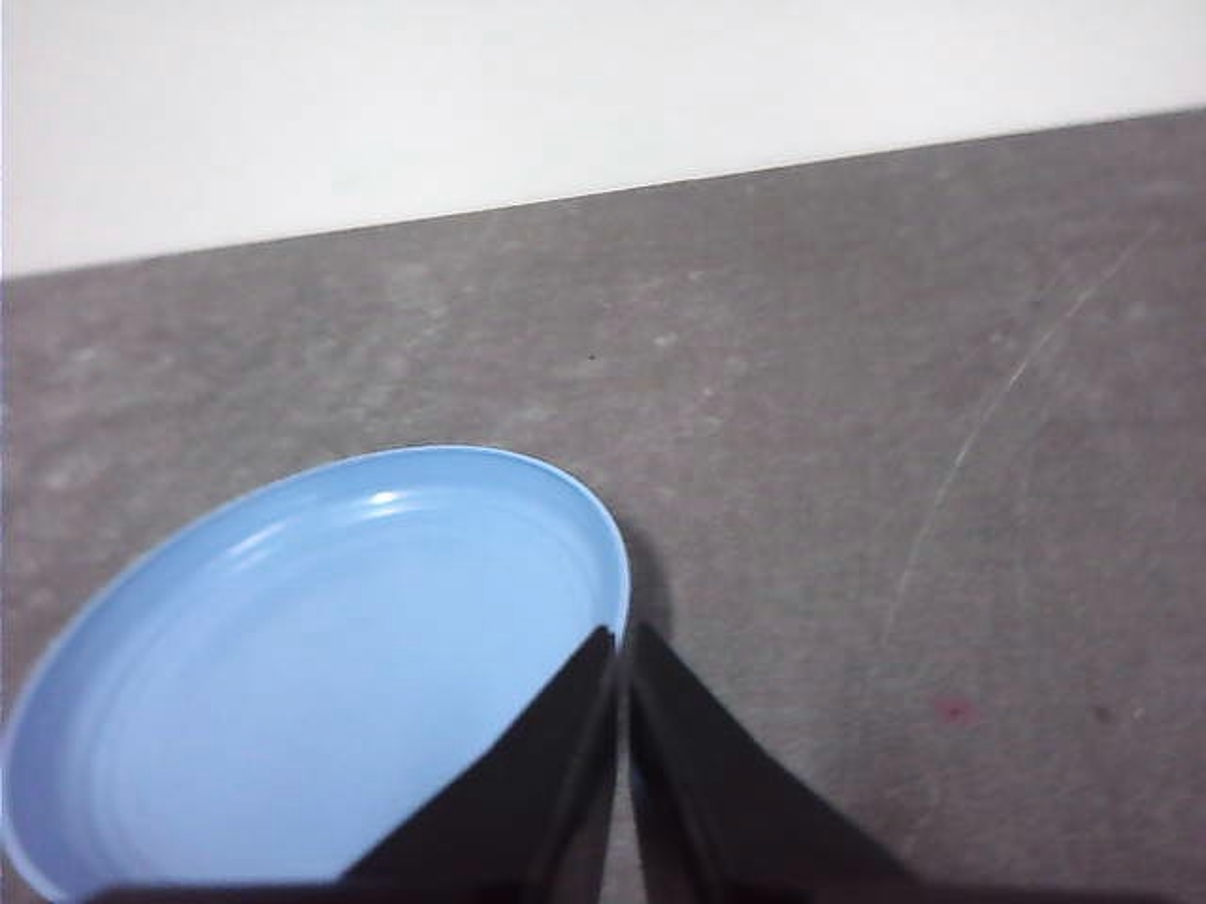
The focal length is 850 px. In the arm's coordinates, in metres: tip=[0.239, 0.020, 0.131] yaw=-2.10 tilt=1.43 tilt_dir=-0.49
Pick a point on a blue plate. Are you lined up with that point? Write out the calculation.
Blue plate: pixel (321, 678)
Going straight down, the gripper lands: below the picture
Gap right in the picture ≈ -0.127 m
Gap up in the picture ≈ 0.119 m
Picture right, in the arm's axes = (cos(yaw), sin(yaw)) = (cos(-2.10), sin(-2.10)) = (-0.505, -0.863)
Picture up, in the arm's axes = (-sin(yaw), cos(yaw)) = (0.863, -0.505)
Move = gap right × picture right + gap up × picture up = -0.127 × (-0.505, -0.863) + 0.119 × (0.863, -0.505) = (0.167, 0.050) m
Target = tip + move = (0.239, 0.020) + (0.167, 0.050) = (0.406, 0.070) m
Distance to move = √(0.167² + 0.050²) = 0.174 m
Lined up (within 0.02 m)? 0.174 ≥ 0.02, so no
